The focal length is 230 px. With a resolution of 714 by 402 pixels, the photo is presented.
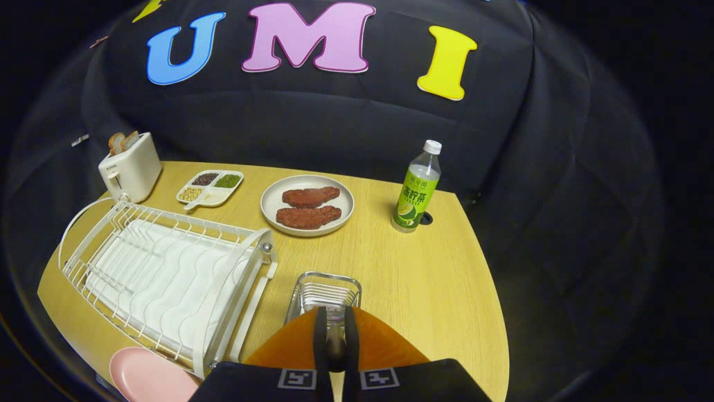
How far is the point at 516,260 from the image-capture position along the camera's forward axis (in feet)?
2.037

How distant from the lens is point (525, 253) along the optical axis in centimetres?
58.3

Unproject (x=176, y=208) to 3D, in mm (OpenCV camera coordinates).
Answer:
(-418, 10, 407)

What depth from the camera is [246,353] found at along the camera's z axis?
20.2 centimetres

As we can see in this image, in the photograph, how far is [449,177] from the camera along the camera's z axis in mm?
750

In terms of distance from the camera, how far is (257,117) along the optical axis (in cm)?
58.3

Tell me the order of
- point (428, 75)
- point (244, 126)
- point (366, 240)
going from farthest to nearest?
point (244, 126), point (428, 75), point (366, 240)

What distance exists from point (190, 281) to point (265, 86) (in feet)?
1.901

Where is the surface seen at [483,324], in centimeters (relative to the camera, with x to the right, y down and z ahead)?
(22.1, 22.9, 28.4)

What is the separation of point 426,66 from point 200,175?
71.5 cm

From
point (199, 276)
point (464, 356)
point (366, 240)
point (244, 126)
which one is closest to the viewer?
point (464, 356)

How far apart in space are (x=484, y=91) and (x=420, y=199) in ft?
1.643

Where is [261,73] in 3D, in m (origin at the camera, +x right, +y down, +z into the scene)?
(-0.251, -0.416, 0.498)

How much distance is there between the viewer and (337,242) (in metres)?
0.406

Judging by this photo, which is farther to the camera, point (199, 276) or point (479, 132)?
point (479, 132)

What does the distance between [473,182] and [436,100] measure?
1.230 feet

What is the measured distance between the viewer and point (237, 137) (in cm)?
61.7

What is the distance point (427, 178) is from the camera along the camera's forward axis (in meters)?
0.381

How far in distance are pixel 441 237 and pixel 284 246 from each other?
0.320 metres

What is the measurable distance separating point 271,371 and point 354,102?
2.131 ft

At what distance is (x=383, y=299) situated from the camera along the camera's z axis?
315 mm

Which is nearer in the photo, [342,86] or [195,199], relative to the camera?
[195,199]

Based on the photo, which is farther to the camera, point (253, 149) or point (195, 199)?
point (253, 149)
